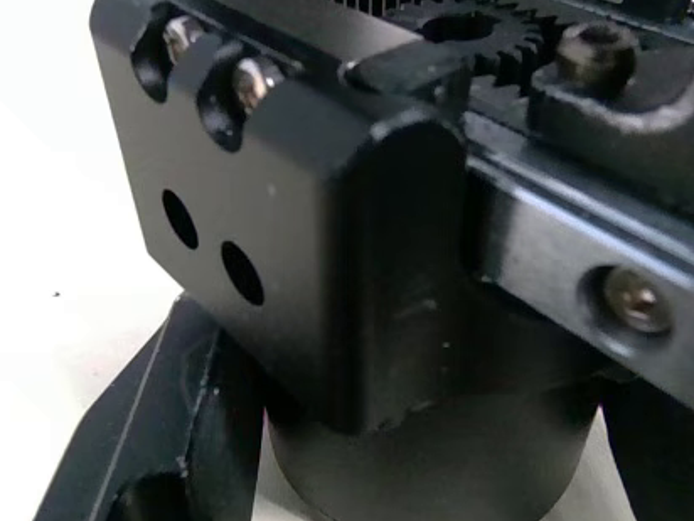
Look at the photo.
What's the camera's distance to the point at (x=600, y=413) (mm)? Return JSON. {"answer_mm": 98}
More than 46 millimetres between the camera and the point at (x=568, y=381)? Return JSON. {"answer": true}
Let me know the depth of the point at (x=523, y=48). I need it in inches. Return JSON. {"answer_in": 2.4}
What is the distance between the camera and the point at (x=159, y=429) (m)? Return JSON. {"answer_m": 0.062}
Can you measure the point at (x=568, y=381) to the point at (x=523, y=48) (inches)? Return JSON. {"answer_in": 1.3}
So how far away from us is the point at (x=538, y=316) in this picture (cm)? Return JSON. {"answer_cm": 6.1}
